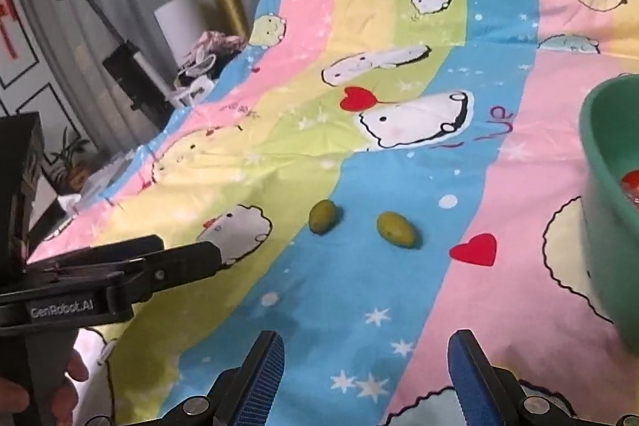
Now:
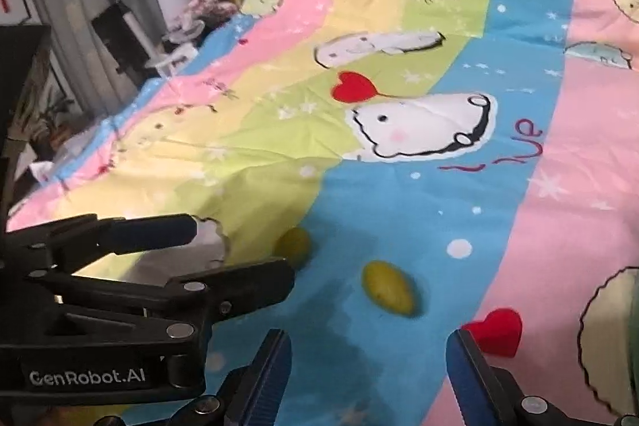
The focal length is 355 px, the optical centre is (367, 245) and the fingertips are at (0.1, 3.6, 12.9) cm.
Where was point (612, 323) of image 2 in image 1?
[569, 234]
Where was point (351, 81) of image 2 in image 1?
[354, 93]
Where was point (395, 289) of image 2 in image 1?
[400, 229]
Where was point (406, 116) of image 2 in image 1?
[401, 115]
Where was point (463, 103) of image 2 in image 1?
[446, 99]
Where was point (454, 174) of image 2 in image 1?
[439, 150]
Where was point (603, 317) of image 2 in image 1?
[561, 231]
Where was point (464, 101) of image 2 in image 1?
[446, 98]
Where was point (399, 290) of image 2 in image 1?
[404, 230]
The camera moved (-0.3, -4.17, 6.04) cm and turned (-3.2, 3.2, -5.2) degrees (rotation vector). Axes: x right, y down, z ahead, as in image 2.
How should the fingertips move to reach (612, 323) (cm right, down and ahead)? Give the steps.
Same point in image 1: (569, 234)
Lens distortion: too large to triangulate
Depth: about 13.1 cm
Right of the camera: about 11.2 cm
Down from the camera: about 3.6 cm
Offset = (right, down, depth) - fingertips = (11.2, 3.6, 13.1) - (0.1, 3.6, 12.9) = (11.1, 0.0, 0.2) cm
Between the fingers? no
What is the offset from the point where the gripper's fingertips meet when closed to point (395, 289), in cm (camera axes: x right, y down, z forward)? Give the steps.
Same point in image 1: (400, 229)
Lens distortion: small
Corrected for the turn = (400, 229) rotated by (3.2, -3.2, 5.2) degrees = (382, 211)
Shift in y = 211 - 289 = -78 px
Pixels from centre = 211 - 245 = -34 px
Depth = (focal length * move down - pixels from centre * move ahead) / shift = (355 * (-4.17) - (-34) * 6.04) / (-78) = (-1480.35 - (-205.36)) / (-78) = -1274.99 / (-78) = 16.3 cm
Right of the camera = (x - centre x) * depth / focal length = (395 - 367) * 16.3 / 355 = 1.3 cm
Down from the camera = (y - centre y) * depth / focal length = (289 - 245) * 16.3 / 355 = 2.0 cm
Offset = (right, down, depth) - fingertips = (1.3, 2.0, 16.3) - (0.1, 3.6, 12.9) = (1.2, -1.6, 3.4) cm
Between the fingers? no
